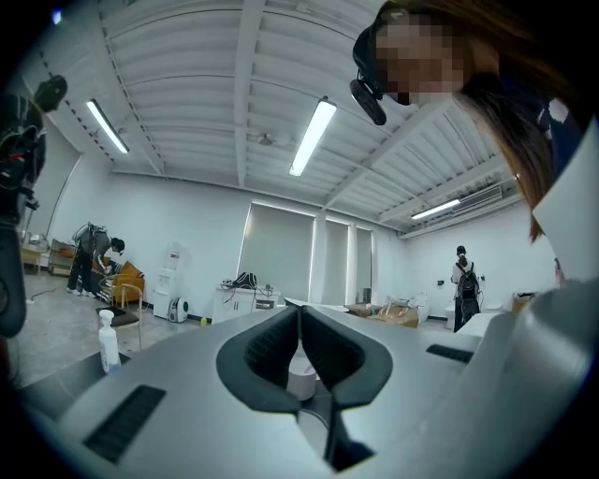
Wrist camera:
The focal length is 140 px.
The point at [383, 198] is how far from the camera? Answer: approx. 3.36 m
distance camera the point at [414, 220] Answer: approx. 4.14 m
I need the actual distance from the point at [414, 220] to the point at [184, 278], not the on-screen one. Answer: approx. 6.85 m
Give me the range from the camera to the point at [223, 169]. Answer: approx. 2.86 m
